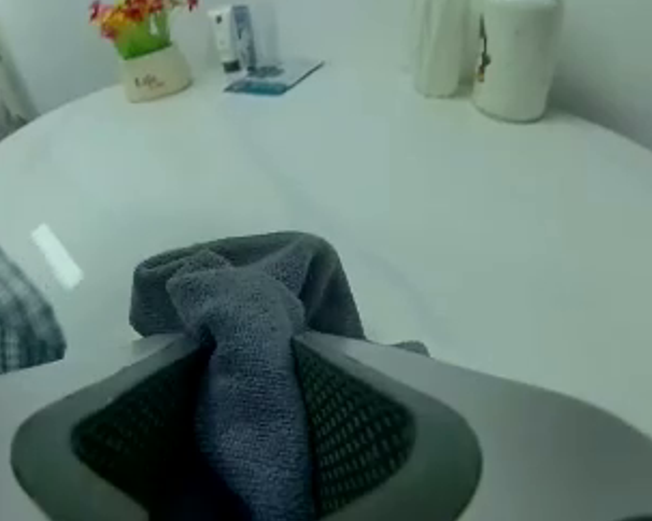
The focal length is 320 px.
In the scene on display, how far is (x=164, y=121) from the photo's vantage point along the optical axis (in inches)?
15.30

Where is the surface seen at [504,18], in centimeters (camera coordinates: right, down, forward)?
(18.8, -21.9, 25.2)

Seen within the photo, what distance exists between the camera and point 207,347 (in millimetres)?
100

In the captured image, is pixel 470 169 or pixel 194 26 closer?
pixel 470 169

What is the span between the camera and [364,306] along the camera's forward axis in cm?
20.6

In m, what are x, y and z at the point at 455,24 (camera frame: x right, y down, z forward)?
(0.155, -0.245, 0.295)

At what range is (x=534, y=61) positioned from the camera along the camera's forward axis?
0.269m

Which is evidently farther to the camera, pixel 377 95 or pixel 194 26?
pixel 194 26

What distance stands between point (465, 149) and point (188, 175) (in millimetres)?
277

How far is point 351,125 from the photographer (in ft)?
1.114

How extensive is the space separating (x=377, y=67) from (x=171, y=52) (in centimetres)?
34.5

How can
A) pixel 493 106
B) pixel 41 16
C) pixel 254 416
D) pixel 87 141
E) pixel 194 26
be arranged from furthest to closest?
pixel 41 16 → pixel 194 26 → pixel 87 141 → pixel 493 106 → pixel 254 416

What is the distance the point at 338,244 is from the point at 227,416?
15.9 cm

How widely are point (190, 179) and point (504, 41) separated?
0.347m

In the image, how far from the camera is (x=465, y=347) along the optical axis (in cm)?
18.6

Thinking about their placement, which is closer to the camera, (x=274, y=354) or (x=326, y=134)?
(x=274, y=354)

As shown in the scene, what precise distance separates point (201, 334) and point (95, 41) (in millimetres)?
1245

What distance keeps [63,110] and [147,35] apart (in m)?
0.288

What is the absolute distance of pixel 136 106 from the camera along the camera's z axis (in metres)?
0.444

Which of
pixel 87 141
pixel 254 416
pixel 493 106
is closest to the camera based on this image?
pixel 254 416

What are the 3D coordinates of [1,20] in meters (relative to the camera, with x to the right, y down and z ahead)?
(-2.275, -1.607, 1.154)

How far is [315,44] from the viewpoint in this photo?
46.5 cm

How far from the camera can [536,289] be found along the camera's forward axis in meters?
0.205
